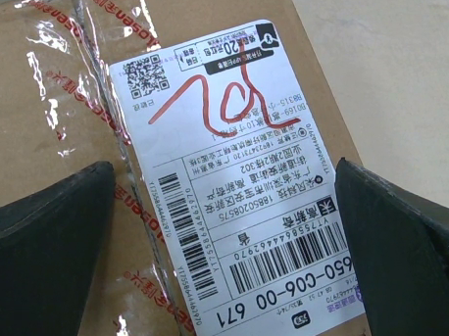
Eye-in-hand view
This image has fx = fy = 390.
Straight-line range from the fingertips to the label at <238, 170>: 10mm.
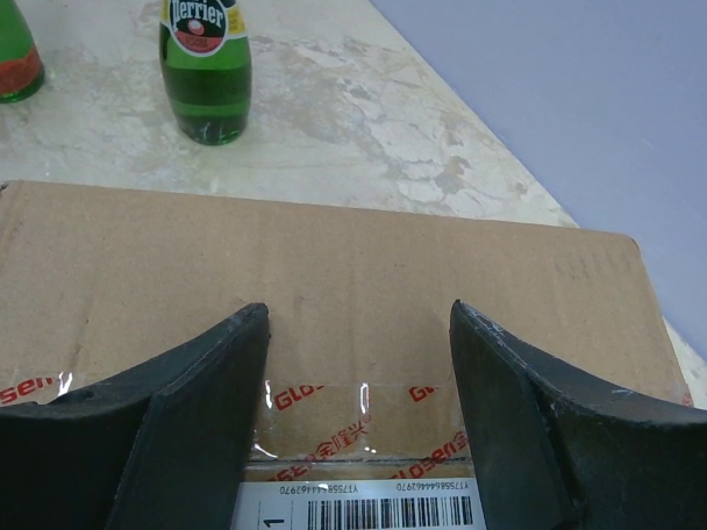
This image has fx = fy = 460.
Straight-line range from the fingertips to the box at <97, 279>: 84mm.
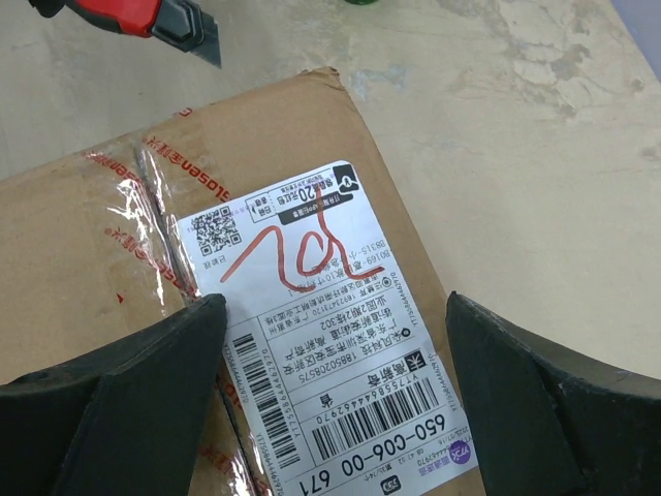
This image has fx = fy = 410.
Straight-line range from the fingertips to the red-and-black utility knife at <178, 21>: 138mm.
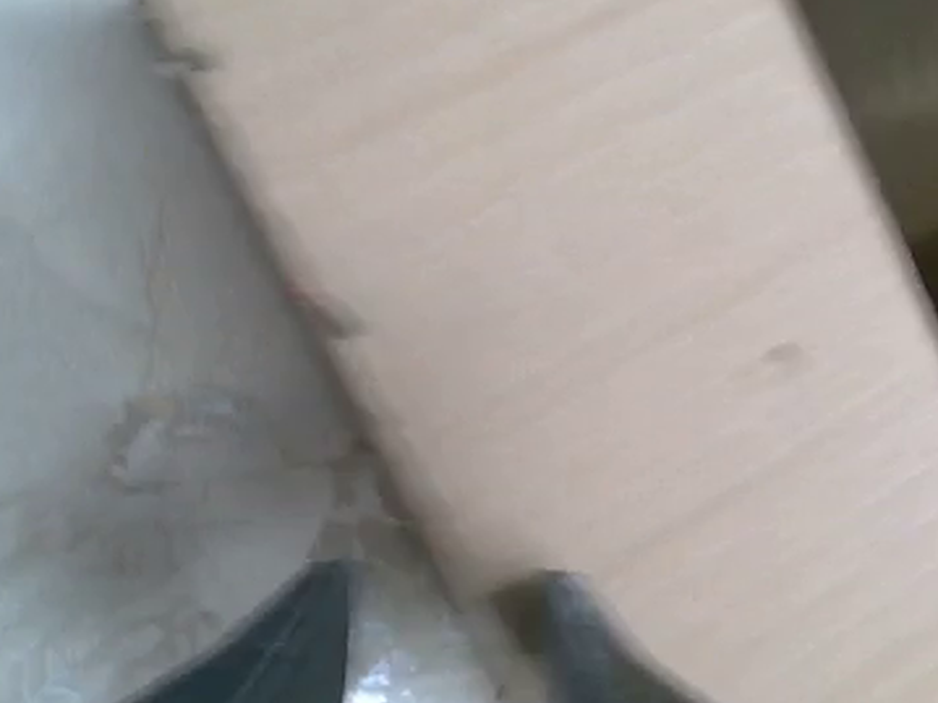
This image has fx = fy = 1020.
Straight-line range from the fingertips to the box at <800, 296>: 70mm.
